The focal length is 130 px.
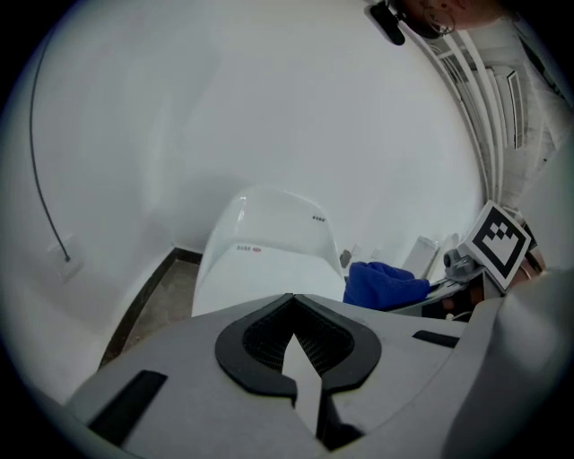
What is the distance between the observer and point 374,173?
2.452 ft

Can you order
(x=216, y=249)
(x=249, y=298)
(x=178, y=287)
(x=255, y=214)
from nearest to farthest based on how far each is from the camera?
(x=249, y=298) < (x=216, y=249) < (x=255, y=214) < (x=178, y=287)

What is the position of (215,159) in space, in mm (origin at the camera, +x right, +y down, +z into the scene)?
(-359, -340, 571)

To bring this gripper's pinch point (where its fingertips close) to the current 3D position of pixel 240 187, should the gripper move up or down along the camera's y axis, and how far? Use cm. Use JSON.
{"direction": "up", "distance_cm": 26.2}

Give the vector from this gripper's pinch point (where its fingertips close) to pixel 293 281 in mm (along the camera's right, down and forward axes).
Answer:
(2, 74, 200)

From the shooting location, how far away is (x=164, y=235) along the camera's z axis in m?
0.610

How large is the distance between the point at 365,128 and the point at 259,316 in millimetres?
964

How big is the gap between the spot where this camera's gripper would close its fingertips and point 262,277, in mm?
199

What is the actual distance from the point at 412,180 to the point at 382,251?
0.637 metres

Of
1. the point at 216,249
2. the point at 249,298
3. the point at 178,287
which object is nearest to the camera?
the point at 249,298

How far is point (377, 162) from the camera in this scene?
72.1cm

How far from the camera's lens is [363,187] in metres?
0.777

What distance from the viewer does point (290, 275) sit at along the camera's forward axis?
322 mm

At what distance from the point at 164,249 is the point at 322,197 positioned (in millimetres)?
974

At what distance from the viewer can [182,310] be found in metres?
0.481

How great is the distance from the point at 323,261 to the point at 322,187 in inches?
17.99

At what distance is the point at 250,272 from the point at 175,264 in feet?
2.480

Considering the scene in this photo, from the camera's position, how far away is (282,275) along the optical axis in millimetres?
312

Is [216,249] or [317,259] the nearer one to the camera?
[216,249]

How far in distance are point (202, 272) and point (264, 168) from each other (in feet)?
1.807

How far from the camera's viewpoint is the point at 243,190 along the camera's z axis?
37.6 centimetres

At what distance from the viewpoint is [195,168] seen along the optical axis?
1.852ft

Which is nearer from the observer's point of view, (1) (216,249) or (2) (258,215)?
(1) (216,249)

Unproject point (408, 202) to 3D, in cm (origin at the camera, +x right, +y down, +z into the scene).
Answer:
(97.2, -21.7, 88.7)

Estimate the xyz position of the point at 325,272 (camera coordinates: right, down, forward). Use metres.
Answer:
(0.107, 0.130, 0.388)

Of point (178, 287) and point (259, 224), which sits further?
point (178, 287)

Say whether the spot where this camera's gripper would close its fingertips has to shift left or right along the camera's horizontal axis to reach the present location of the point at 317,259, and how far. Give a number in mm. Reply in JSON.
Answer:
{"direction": "right", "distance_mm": 82}
